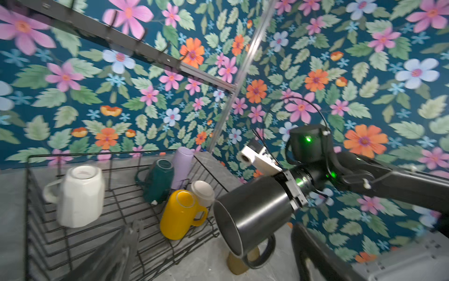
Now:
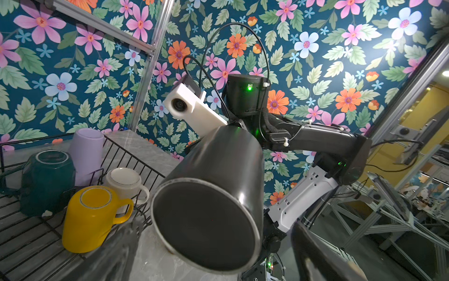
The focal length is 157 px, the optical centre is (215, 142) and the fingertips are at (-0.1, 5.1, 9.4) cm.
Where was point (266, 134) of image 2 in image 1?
[337, 176]
